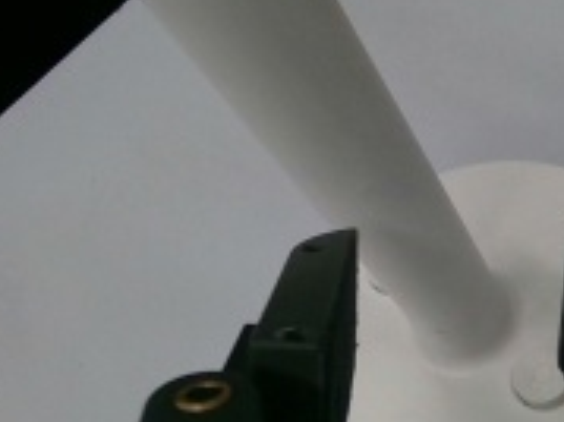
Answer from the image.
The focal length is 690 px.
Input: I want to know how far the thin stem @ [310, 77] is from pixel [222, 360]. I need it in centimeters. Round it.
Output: 16 centimeters
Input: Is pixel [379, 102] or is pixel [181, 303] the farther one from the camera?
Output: Pixel [181, 303]
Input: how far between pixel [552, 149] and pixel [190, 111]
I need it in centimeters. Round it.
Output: 18 centimeters
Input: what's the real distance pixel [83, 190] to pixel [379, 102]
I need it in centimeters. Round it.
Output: 26 centimeters
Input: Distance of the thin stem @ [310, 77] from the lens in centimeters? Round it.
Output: 10 centimeters
